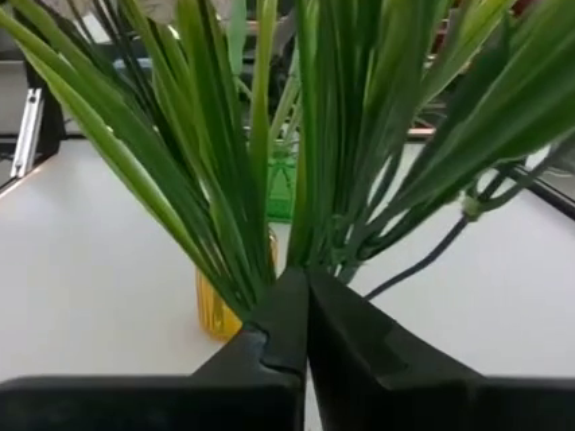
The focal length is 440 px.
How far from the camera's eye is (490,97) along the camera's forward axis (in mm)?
98

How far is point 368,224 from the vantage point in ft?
0.394

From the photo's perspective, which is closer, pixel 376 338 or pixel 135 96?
pixel 376 338

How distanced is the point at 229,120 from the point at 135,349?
25.3 cm

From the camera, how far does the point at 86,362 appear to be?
0.299m

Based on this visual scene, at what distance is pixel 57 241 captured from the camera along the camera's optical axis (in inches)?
17.59

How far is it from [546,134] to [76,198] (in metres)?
0.555

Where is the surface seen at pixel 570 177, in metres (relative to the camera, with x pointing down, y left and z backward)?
(-0.269, -1.968, -3.101)

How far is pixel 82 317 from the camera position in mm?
342

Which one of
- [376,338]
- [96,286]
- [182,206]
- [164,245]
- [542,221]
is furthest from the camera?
[542,221]

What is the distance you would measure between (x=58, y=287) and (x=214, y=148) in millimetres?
329

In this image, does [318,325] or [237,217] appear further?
[237,217]

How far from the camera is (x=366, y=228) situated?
12.1 cm

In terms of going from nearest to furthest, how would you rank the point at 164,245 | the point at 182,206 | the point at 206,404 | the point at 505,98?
the point at 206,404 < the point at 505,98 < the point at 182,206 < the point at 164,245

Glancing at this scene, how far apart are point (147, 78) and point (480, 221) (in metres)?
0.490

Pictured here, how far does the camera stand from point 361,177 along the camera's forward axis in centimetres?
11.5

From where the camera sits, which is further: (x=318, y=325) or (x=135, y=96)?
(x=135, y=96)

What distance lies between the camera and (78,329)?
32.9 cm

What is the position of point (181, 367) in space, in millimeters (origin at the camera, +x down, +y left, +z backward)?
(105, 74, -300)

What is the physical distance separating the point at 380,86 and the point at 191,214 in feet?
0.202

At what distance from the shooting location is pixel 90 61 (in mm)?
104

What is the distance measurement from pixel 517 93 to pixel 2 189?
64.9 centimetres

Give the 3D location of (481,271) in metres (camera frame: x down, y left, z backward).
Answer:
(0.053, -0.184, -0.423)
